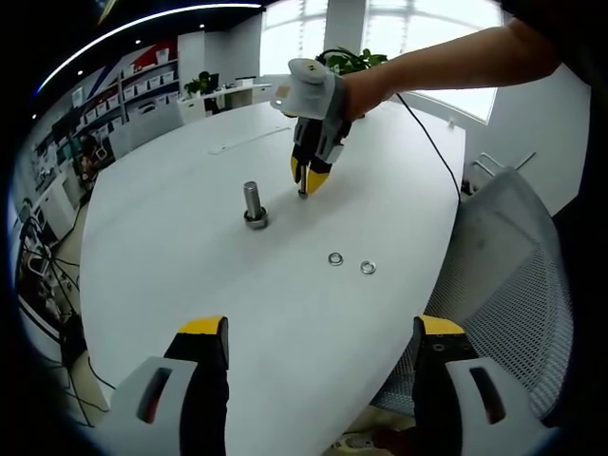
1. Could you estimate how far the spot at pixel [397, 227] is from the camera? I need it in centimeters. A rough figure will do.
30
2. Between the spot at pixel [346, 390] and the spot at pixel [351, 103], which is at greater depth?
spot at pixel [351, 103]
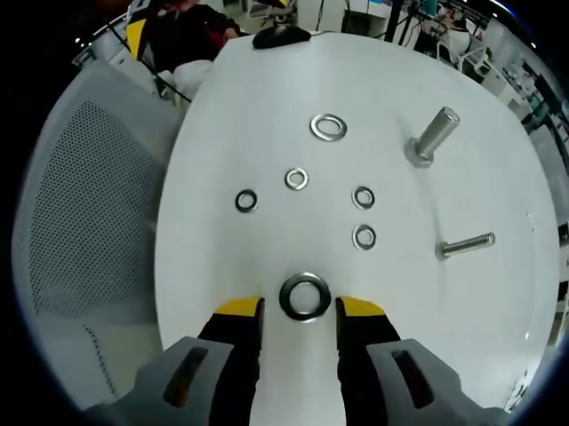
3. Could you estimate how far the spot at pixel [386, 281] is from the camera? I need it in centimeters. A rough figure will do.
12
4. Between the spot at pixel [444, 286] and the spot at pixel [244, 117], which is at greater depth?
spot at pixel [244, 117]
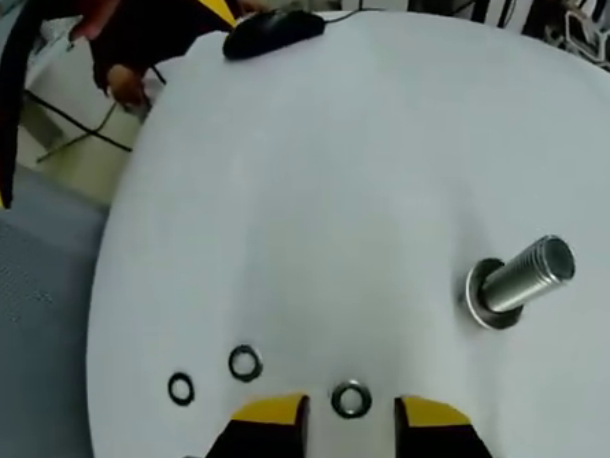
5. Could you estimate how far the spot at pixel [225, 213] is from the camera? I need it in centimeters. A rough figure will do.
17
6. Between the spot at pixel [543, 135] and the spot at pixel [455, 236], which is at greater depth?
spot at pixel [543, 135]
